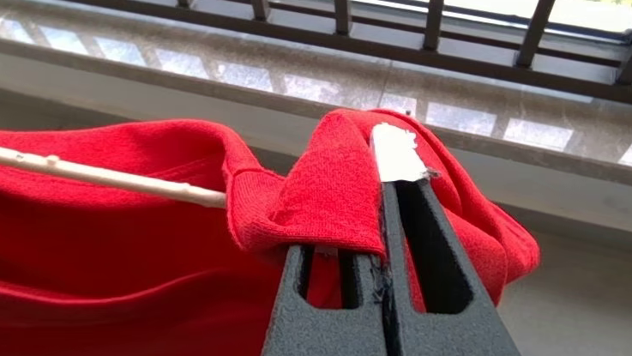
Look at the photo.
Input: Range to the spot at (35, 22)?
Output: 96.3 cm.
Input: I want to know how far the spot at (614, 183) is from the spot at (35, 22).
Output: 97.7 cm.
Input: What is the depth value of the spot at (537, 341)?
Output: 89.6 cm.
Input: What is the direct line distance between the spot at (622, 220) and the spot at (590, 40)?
Output: 29.8 cm.
Input: Is the spot at (622, 220) more distant from the camera than 170 cm? Yes or no?
Output: No.
Input: Is the spot at (614, 183) nearer to the camera than the spot at (590, 278), or the other way round?
Output: The spot at (614, 183).
Input: 30 cm: is the spot at (205, 6) farther than that from the camera? Yes or no?
Output: Yes.
Input: Checking: how far is the spot at (590, 40) from my camera right now?
Output: 76.2 cm.
